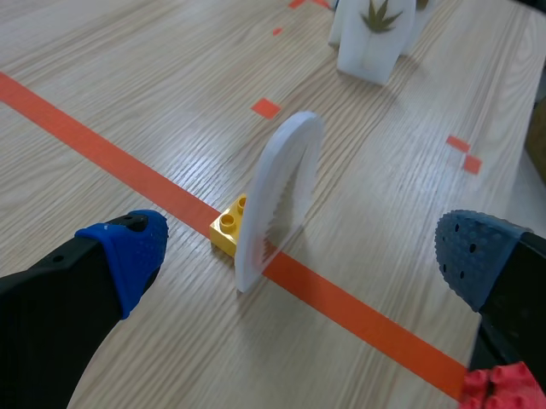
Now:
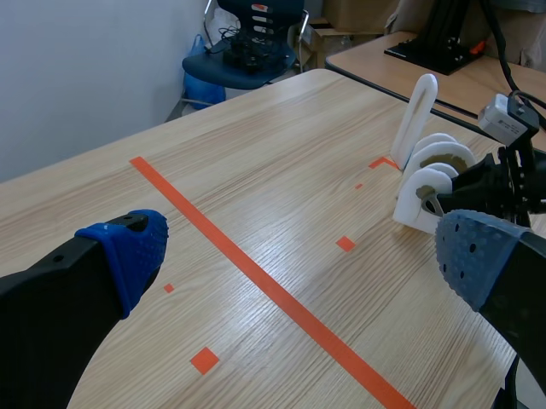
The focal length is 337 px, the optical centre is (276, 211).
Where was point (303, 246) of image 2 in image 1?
[201, 118]
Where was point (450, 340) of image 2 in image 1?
[424, 219]
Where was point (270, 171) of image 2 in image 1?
[139, 18]
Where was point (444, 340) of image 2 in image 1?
[417, 220]
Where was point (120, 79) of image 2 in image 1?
out of view
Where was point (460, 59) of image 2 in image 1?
out of view
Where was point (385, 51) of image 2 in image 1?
out of view
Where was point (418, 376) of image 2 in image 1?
[390, 275]
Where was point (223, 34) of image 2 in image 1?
out of view
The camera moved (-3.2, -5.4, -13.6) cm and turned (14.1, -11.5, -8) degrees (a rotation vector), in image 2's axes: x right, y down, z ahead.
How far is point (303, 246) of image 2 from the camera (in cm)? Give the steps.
In image 1: (201, 118)
Lens distortion: small
Corrected for the turn = (201, 118) rotated by (-14.1, 11.5, 8) degrees = (279, 200)
Disparity in y = 200 − 246 = -46 px
Pixels from centre = 200 − 211 = -11 px
Depth = (focal length × move down − pixels from centre × move ahead) ÷ disparity = (337 × (-5.4) − (-11) × (-13.6)) ÷ (-46) = (-1819.8 − 149.6) ÷ (-46) = -1969.4 ÷ (-46) = 42.8 cm
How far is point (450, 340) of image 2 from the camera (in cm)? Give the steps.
In image 1: (424, 219)
Lens distortion: small
Corrected for the turn = (424, 219) rotated by (-14.1, 11.5, 8) degrees = (514, 341)
Disparity in x = 514 − 450 = 64 px
Pixels from centre = 514 − 276 = 238 px
Depth = (focal length × move right − pixels from centre × move ahead) ÷ disparity = (337 × (-3.2) − 238 × (-13.6)) ÷ 64 = (-1078.4 − (-3236.8)) ÷ 64 = 2158.4 ÷ 64 = 33.7 cm
